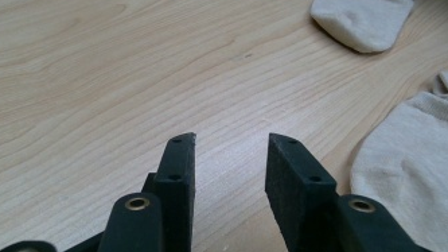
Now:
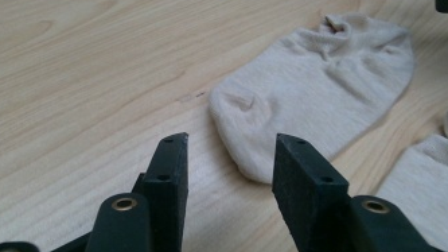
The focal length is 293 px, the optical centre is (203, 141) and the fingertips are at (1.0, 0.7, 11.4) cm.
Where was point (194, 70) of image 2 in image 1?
[241, 39]
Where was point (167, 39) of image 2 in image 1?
[218, 17]
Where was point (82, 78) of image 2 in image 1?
[155, 45]
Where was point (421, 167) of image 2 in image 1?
[410, 116]
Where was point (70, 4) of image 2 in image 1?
out of view
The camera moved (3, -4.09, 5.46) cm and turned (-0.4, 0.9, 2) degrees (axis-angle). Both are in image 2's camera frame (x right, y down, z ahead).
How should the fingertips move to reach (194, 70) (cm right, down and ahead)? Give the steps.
Match in image 1: (241, 39)
Lens distortion: small
Corrected for the turn = (241, 39) rotated by (0.4, -0.9, -2) degrees = (233, 36)
Parallax in x = 233 − 194 = 39 px
Pixels from centre = 233 − 203 = 30 px
Depth = (focal length × move right − pixels from centre × move ahead) / parallax = (293 × 3 − 30 × 5.46) / 39 = (879 − 163.8) / 39 = 715.2 / 39 = 18.3 cm
Right of the camera = (x − centre x) × depth / focal length = (194 − 203) × 18.3 / 293 = -0.6 cm
Down from the camera = (y − centre y) × depth / focal length = (70 − 141) × 18.3 / 293 = -4.4 cm
Offset = (right, down, depth) − fingertips = (-0.6, -4.4, 18.3) − (1.0, 0.7, 11.4) = (-1.6, -5.1, 6.9) cm
Would closing now pinch that exact spot? no
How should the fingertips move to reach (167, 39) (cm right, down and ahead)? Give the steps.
Match in image 1: (218, 17)
Lens distortion: small
Corrected for the turn = (218, 17) rotated by (0.4, -0.9, -2) degrees = (209, 14)
Parallax in x = 209 − 167 = 42 px
Pixels from centre = 209 − 203 = 6 px
Depth = (focal length × move right − pixels from centre × move ahead) / parallax = (293 × 3 − 6 × 5.46) / 42 = (879 − 32.76) / 42 = 846.24 / 42 = 20.1 cm
Right of the camera = (x − centre x) × depth / focal length = (167 − 203) × 20.1 / 293 = -2.5 cm
Down from the camera = (y − centre y) × depth / focal length = (39 − 141) × 20.1 / 293 = -7.0 cm
Offset = (right, down, depth) − fingertips = (-2.5, -7.0, 20.1) − (1.0, 0.7, 11.4) = (-3.5, -7.7, 8.7) cm
Would closing now pinch that exact spot? no
